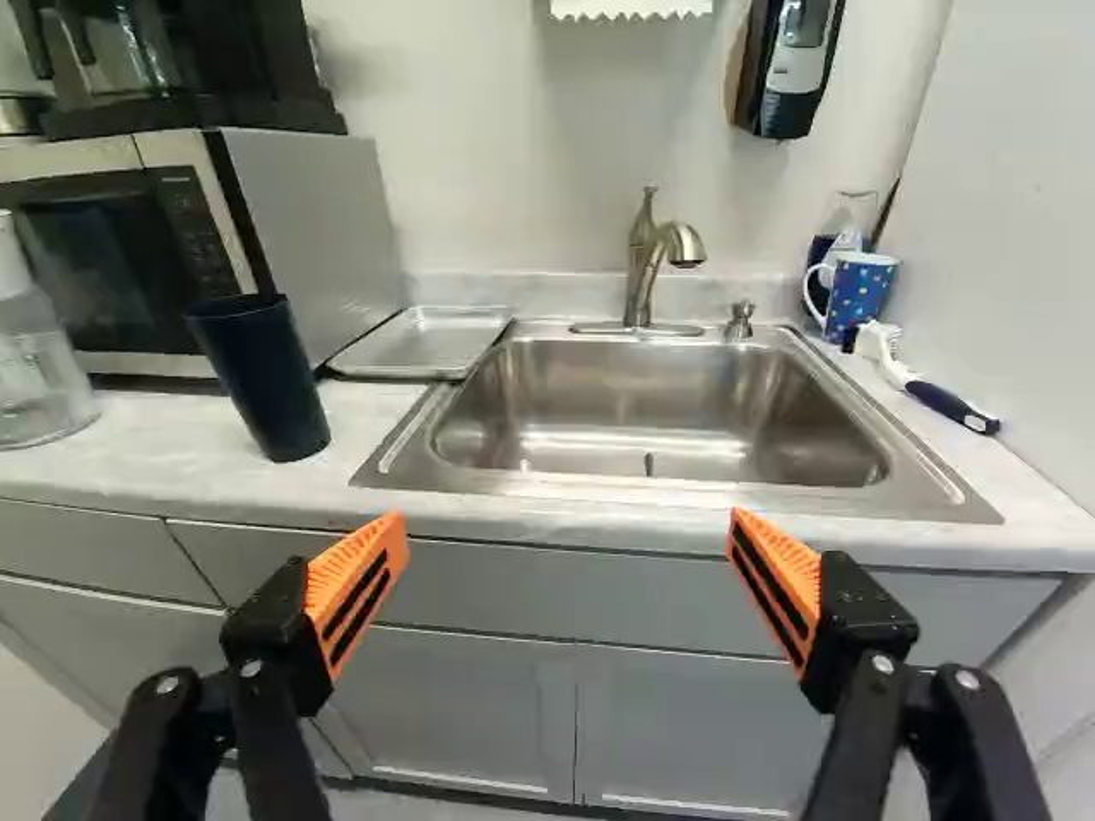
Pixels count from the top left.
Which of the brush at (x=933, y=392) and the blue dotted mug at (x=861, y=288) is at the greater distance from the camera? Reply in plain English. The blue dotted mug is further.
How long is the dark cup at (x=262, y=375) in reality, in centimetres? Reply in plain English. 17.9 centimetres.
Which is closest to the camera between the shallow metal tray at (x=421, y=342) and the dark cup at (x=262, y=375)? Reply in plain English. I'd say the dark cup.
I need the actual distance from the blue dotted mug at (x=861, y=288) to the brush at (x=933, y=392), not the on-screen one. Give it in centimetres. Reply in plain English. Approximately 22.9 centimetres.
